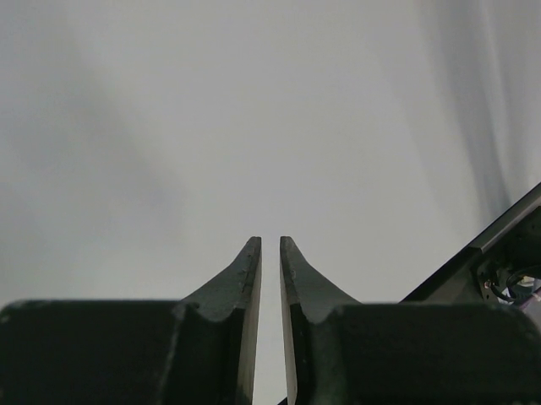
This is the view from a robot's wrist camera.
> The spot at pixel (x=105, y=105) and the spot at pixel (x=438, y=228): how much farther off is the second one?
18.6 cm
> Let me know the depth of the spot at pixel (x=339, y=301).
7.7 cm
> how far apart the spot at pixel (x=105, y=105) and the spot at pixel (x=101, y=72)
2.4 cm
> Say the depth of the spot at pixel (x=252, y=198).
30.5 cm
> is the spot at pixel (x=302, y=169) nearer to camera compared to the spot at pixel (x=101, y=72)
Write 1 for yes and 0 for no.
0
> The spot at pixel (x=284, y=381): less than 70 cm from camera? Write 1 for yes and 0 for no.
1
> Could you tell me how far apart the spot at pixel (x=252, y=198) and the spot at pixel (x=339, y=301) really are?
23.2 cm
